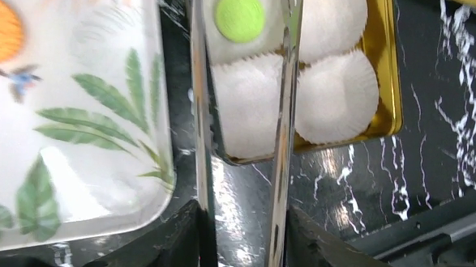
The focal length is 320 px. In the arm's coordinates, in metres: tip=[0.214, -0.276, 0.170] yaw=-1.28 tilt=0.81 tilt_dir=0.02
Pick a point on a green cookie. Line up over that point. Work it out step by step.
Green cookie: at (239, 14)
Going straight down, the gripper lands at: (202, 174)
Error right in the image ≈ 0.031 m
Error up in the image ≈ 0.143 m
Image right, in the arm's axes = (cos(yaw), sin(yaw)) = (cos(-1.28), sin(-1.28)) = (0.287, -0.958)
Image up, in the arm's axes = (-sin(yaw), cos(yaw)) = (0.958, 0.287)
Move = error right × image right + error up × image up = 0.031 × (0.287, -0.958) + 0.143 × (0.958, 0.287) = (0.146, 0.011) m
New position = tip + move = (0.214, -0.276) + (0.146, 0.011) = (0.360, -0.265) m
Length of the move = √(0.146² + 0.011²) = 0.146 m
Lined up already (within 0.02 m)? 0.146 ≥ 0.02, so no
